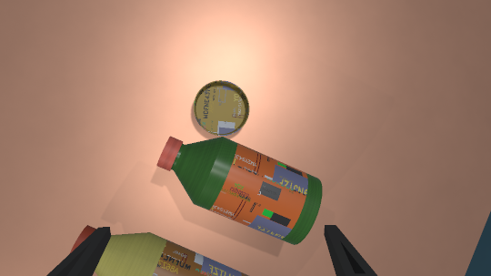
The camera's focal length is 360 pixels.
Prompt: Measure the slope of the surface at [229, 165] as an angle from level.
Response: ~14°.

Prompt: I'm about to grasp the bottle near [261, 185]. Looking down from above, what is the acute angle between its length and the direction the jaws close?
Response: ~23°.

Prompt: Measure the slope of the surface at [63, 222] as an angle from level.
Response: ~0°.

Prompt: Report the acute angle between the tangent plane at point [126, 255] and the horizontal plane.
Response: ~35°.

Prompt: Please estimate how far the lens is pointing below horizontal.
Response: ~76°.

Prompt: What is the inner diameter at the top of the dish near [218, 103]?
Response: ~6 centimetres.

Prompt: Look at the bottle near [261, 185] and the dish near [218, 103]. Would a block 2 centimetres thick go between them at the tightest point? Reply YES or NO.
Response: NO.

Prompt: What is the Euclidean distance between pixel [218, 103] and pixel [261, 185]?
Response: ~11 centimetres.

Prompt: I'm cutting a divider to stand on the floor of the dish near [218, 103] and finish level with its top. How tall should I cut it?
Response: ~1 centimetre.

